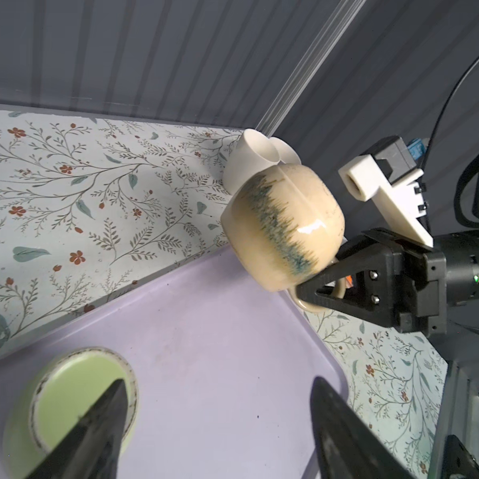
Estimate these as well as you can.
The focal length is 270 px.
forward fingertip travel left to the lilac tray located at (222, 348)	18.0cm
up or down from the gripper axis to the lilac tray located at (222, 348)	down
